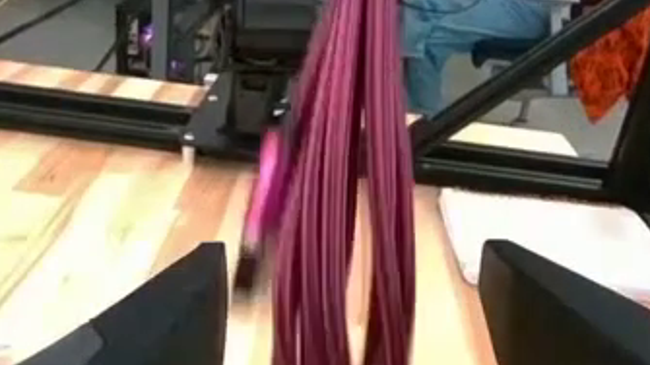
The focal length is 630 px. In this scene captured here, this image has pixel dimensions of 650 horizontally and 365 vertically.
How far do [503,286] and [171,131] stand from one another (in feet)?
1.774

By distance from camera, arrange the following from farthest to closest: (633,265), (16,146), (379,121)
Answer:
(16,146)
(633,265)
(379,121)

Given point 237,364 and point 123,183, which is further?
point 123,183

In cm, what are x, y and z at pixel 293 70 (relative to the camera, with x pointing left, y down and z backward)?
(2.9, -10.2, -57.4)

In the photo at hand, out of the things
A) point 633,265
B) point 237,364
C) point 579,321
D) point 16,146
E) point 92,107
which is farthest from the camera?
point 92,107

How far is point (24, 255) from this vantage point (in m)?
0.431

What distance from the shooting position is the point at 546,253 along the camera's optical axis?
51.1cm

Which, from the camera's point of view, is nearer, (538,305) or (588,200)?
(538,305)

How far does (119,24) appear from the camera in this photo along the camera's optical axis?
253.1cm

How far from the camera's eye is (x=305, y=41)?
54.1 centimetres

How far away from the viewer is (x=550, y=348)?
8.5 centimetres

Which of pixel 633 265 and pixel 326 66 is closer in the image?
pixel 326 66

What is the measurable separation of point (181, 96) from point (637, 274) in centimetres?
50.0

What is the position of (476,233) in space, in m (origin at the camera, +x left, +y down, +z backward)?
(-0.123, 0.042, -0.521)

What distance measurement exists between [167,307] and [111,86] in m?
0.711

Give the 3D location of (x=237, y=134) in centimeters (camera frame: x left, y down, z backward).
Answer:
(8.4, -4.6, -59.7)

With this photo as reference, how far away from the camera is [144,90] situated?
0.739 m

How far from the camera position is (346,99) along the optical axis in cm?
9.9

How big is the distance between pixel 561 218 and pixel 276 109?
0.903 feet

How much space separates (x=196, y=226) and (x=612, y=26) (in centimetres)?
39.2

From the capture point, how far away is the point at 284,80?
57.6 cm

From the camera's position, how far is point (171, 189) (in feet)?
1.772

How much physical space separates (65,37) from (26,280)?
3.438 metres
